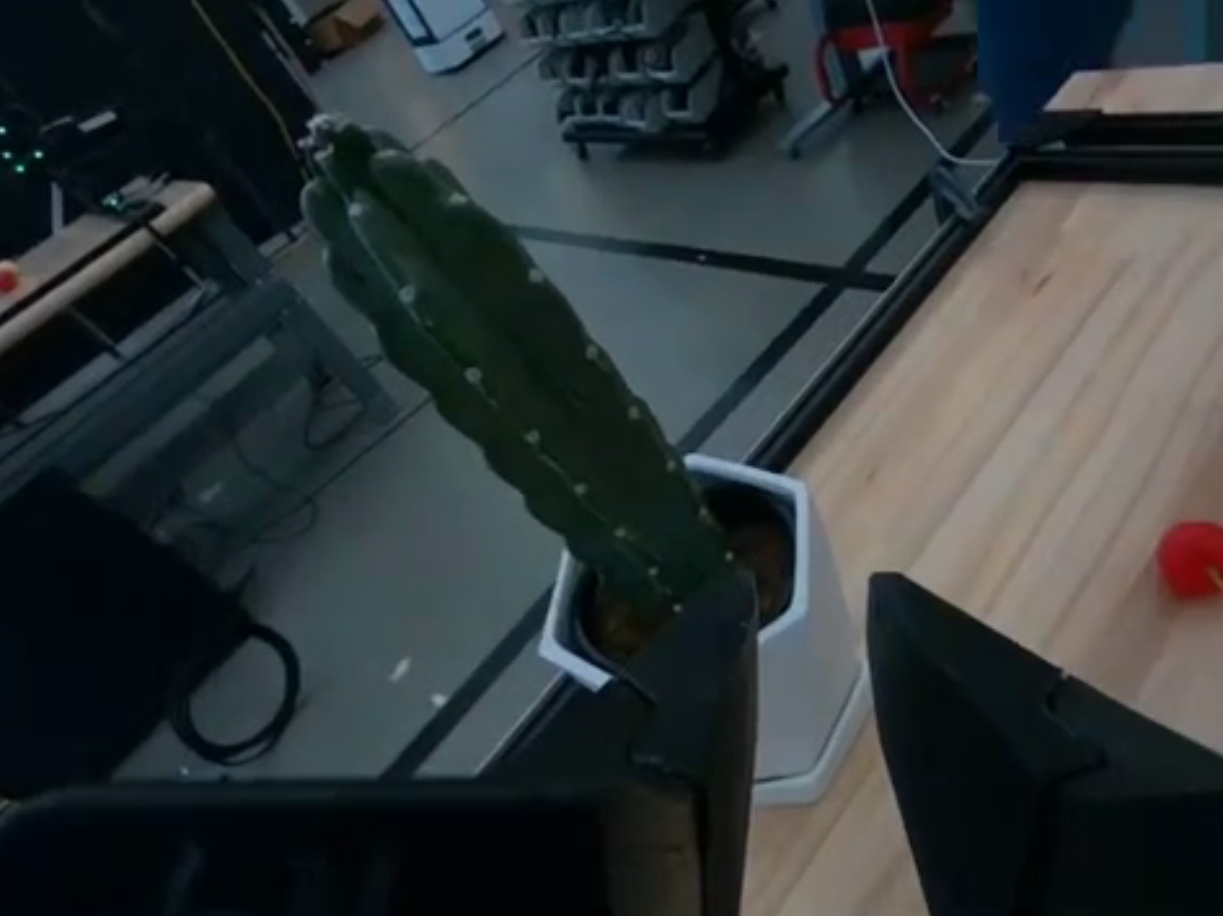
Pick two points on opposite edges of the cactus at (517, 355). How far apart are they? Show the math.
Physical span ≈ 6.0 cm
Endpoints: (440, 412), (575, 313)
Apparent span = √((575 − 440)² + (412 − 313)²) = 167 px
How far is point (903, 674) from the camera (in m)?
0.09
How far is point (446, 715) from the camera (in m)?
1.71
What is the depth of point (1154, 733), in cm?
6.5
